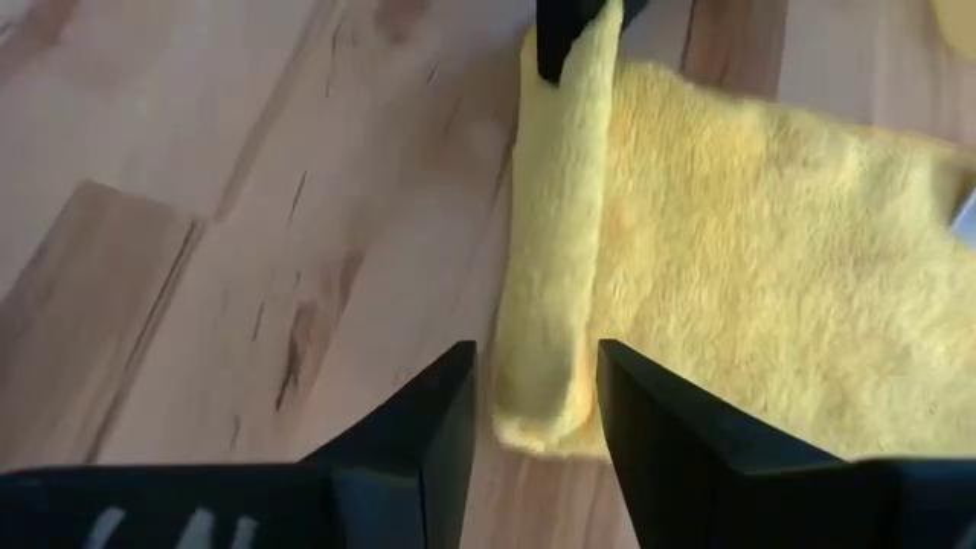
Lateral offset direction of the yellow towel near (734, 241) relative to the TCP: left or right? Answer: Right
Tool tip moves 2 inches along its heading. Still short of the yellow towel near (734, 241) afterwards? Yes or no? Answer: Yes
